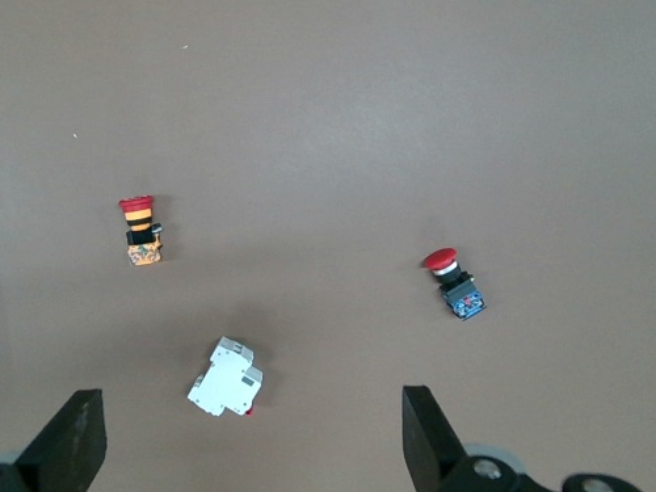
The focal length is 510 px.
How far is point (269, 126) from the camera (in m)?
0.596
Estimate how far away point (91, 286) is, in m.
0.612
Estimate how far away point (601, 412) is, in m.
0.610
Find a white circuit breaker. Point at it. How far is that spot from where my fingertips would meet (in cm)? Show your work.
Where the fingertips would meet: pixel (252, 396), depth ≈ 16.4 cm
White circuit breaker: pixel (232, 381), depth ≈ 58.0 cm
Forward = object depth - fingertip depth = 58.0 - 16.4 = 41.6 cm
Right of the fingertips ≈ -5.0 cm
Down from the fingertips ≈ 13.4 cm
Straight-line distance = sqrt(forward^2 + right^2 + down^2) = sqrt(41.6^2 + (-5.0)^2 + 13.4^2) = 44.0 cm
